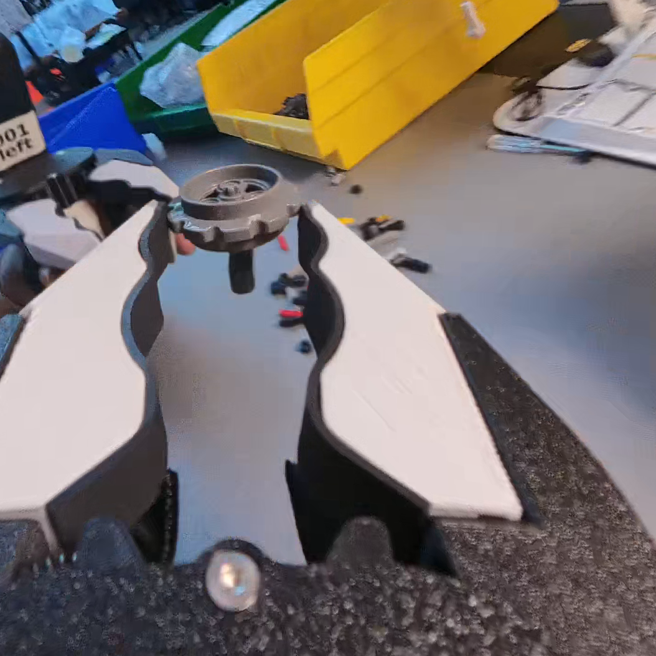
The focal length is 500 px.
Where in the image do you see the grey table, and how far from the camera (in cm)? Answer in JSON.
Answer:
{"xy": [515, 305], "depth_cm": 26.7}

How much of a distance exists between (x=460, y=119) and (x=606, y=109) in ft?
0.37

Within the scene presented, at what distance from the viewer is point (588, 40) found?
1.284ft

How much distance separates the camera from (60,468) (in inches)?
2.53

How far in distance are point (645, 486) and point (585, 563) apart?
0.15m

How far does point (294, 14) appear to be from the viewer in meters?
0.52

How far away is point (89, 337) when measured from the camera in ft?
0.27

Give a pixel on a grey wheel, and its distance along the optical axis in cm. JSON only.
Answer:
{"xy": [233, 198], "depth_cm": 13.7}

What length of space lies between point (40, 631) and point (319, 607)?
27 millimetres

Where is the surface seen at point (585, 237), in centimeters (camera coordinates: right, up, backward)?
(12.7, 5.1, -28.1)

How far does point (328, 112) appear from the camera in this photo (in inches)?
14.60

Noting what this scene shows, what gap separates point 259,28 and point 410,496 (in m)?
0.56

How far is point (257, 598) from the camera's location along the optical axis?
55mm

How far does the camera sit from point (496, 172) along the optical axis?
345mm

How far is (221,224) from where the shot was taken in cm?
12.9

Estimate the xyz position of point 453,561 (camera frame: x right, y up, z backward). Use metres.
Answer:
(0.013, -0.025, -0.065)
